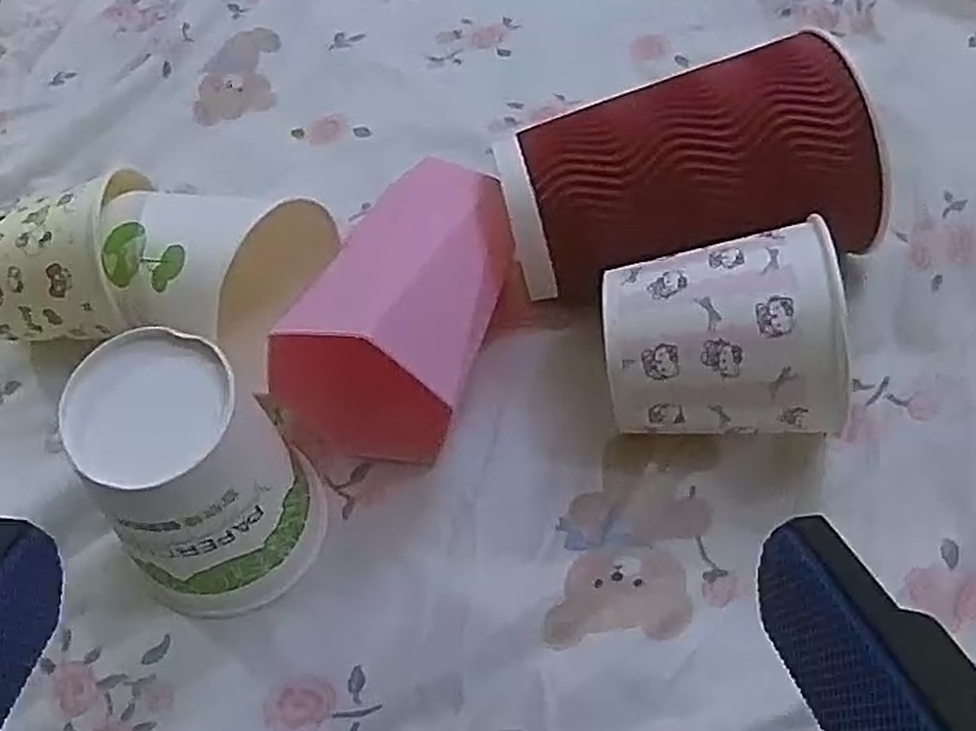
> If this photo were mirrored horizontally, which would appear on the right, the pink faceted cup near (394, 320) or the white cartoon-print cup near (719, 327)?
The pink faceted cup
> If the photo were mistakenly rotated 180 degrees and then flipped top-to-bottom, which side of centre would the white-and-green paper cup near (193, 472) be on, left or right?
Right
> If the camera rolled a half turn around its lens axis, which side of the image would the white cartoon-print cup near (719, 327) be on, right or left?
Left
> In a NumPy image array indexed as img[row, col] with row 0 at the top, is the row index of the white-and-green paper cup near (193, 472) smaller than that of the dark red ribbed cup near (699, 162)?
No
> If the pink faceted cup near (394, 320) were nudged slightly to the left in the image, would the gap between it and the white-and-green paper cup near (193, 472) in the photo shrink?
Yes
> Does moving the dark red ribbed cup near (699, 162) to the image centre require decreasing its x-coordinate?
Yes
